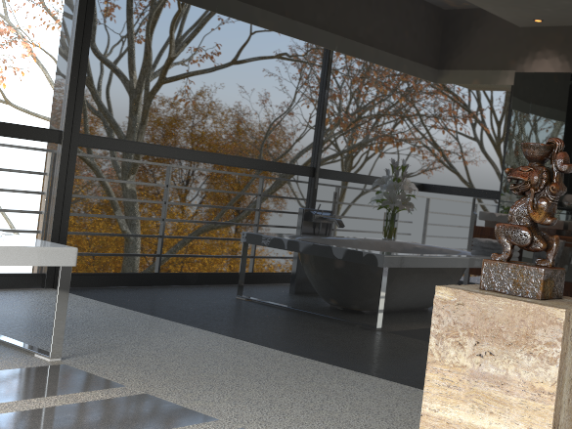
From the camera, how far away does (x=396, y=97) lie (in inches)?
168

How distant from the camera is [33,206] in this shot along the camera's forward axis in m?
8.06

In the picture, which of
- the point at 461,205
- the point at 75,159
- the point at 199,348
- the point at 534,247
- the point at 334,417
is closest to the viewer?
the point at 534,247

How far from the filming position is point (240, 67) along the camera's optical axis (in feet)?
16.5

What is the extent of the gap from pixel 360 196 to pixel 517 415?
260 cm

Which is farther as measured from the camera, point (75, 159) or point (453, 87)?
point (75, 159)

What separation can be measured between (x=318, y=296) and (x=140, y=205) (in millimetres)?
1555

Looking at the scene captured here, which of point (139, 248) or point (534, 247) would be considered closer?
point (534, 247)

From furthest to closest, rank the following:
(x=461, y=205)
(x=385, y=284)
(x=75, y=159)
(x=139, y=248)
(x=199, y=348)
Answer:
(x=75, y=159), (x=139, y=248), (x=199, y=348), (x=385, y=284), (x=461, y=205)

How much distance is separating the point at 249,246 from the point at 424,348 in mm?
1262

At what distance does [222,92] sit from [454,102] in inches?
62.6

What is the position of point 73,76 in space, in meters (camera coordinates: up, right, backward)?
(0.94, -1.44, -6.05)

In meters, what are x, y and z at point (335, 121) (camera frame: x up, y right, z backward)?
(0.49, 0.26, -4.53)

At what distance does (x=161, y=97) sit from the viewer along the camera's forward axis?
5.48 metres

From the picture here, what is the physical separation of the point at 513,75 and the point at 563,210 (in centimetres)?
66

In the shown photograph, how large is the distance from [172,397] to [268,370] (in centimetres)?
75

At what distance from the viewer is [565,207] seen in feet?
12.0

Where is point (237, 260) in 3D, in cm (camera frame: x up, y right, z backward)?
(-26, -27, -496)

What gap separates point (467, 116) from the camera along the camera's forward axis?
3998mm

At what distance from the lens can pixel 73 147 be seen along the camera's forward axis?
606 centimetres

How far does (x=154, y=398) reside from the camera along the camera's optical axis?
3.48 m

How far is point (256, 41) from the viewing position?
4.95m

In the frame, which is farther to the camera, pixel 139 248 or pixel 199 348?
pixel 139 248
